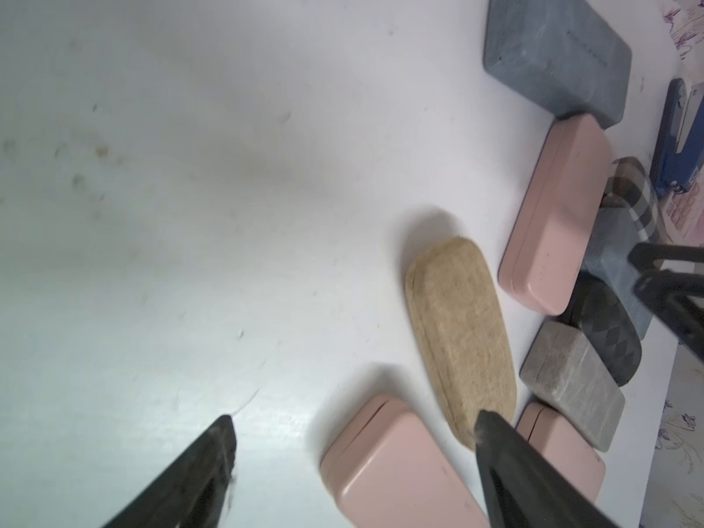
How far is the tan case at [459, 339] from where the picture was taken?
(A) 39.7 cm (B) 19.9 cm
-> (B)
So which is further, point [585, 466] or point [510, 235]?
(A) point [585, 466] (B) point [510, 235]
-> (A)
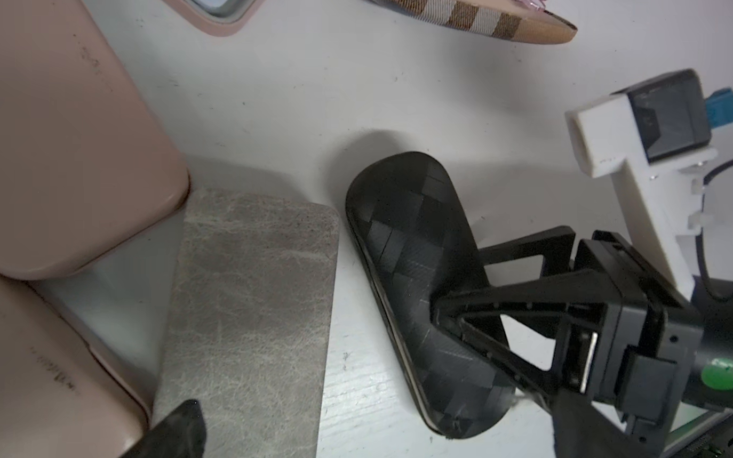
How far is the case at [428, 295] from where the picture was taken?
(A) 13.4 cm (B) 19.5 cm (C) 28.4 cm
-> (B)
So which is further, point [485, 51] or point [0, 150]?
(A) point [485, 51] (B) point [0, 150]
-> (A)
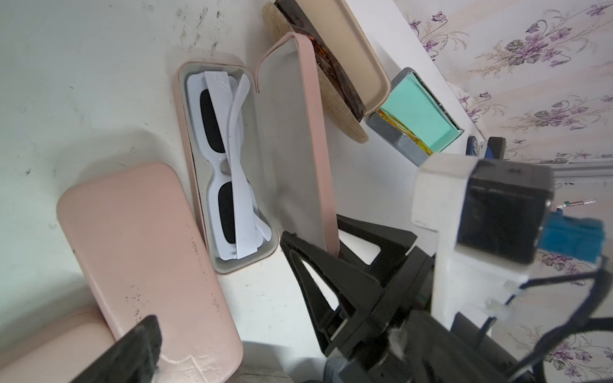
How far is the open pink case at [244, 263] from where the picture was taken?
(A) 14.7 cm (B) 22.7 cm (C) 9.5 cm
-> (B)
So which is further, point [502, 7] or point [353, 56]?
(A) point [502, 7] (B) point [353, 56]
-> (A)
